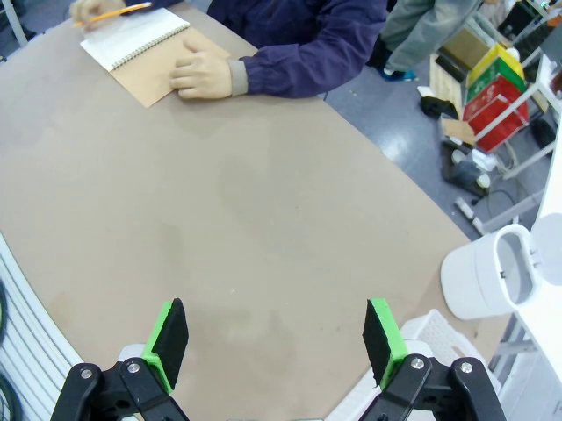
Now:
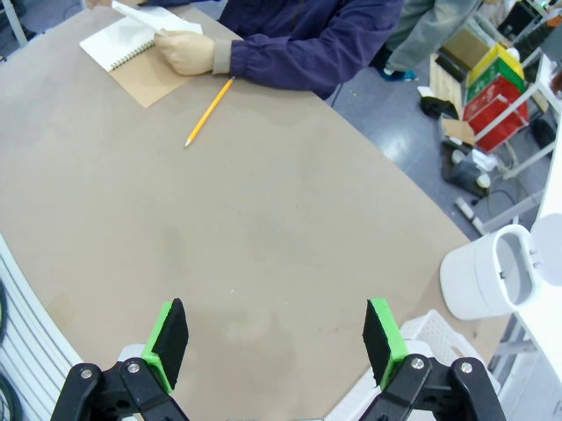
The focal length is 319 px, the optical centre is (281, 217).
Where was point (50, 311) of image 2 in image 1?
[50, 311]
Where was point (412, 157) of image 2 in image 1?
[412, 157]
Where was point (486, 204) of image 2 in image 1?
[486, 204]
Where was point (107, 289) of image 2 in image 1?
[108, 289]
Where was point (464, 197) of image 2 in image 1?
[464, 197]
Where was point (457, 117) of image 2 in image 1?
[457, 117]
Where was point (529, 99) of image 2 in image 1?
[529, 99]
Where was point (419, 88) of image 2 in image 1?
[419, 88]
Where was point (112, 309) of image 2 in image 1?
[113, 309]
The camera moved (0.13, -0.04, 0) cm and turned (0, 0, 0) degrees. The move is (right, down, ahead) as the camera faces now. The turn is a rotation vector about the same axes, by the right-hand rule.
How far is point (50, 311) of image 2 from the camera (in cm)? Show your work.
Same point in image 1: (50, 311)
Lens distortion: too large to triangulate
Depth ≈ 36.0 cm
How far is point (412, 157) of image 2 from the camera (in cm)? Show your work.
Same point in image 1: (412, 157)
Lens distortion: too large to triangulate
Depth ≈ 173.3 cm
